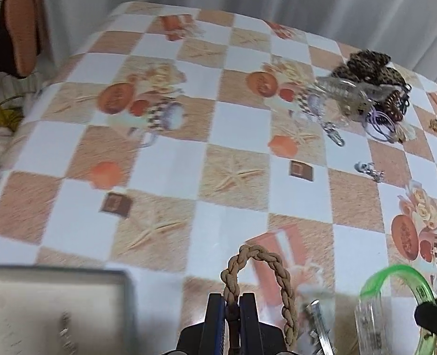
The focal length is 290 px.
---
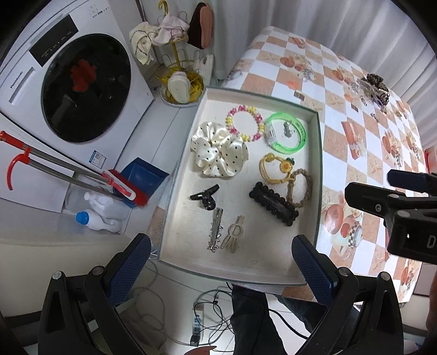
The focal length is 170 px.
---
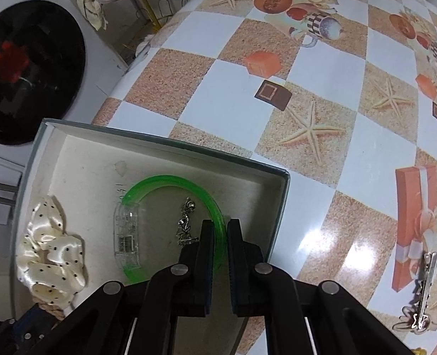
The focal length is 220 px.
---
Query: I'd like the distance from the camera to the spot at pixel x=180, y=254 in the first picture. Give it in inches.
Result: About 8.7 in
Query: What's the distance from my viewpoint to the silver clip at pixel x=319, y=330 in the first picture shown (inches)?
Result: About 7.9 in
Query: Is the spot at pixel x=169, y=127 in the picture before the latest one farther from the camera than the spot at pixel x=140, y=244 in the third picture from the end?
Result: Yes
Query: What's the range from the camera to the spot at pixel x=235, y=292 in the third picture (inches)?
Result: About 2.8 in
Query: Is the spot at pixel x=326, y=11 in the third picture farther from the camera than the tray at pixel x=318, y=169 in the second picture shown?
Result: No
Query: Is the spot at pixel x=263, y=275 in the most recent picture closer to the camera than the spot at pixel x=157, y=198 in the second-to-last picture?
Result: Yes
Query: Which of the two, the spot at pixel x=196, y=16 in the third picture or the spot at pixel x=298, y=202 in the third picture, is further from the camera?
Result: The spot at pixel x=196, y=16 in the third picture
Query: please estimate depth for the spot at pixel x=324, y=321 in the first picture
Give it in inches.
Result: About 8.1 in
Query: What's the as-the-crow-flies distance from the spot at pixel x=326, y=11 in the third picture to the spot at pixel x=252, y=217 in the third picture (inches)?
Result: About 9.2 in
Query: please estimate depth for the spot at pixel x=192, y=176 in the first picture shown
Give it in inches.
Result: About 10.4 in
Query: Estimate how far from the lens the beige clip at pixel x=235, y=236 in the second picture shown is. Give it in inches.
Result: About 9.1 in
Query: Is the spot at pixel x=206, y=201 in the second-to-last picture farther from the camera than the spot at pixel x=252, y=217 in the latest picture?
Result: Yes
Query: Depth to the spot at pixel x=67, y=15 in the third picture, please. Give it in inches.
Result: About 17.5 in
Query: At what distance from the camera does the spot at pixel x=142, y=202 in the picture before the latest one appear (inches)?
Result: About 28.6 in
